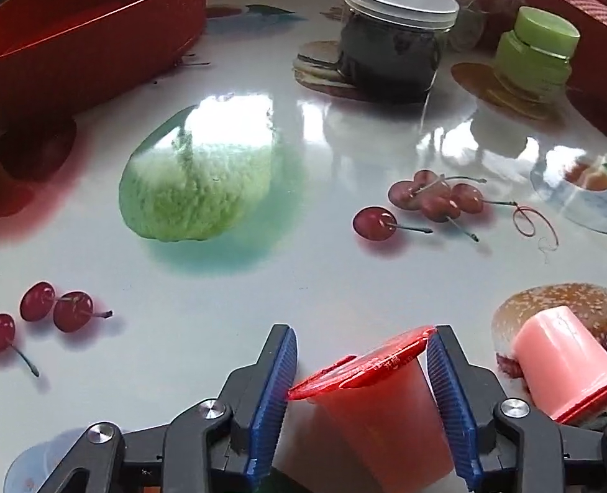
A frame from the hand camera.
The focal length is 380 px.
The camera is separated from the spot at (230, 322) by thirteen centimetres.
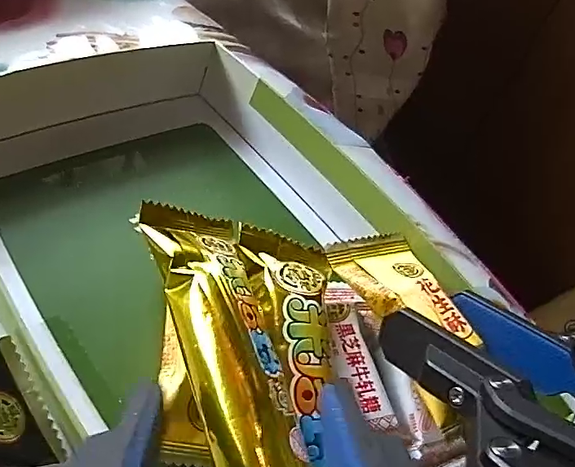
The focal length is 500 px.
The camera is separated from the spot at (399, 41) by sixty-two centimetres.
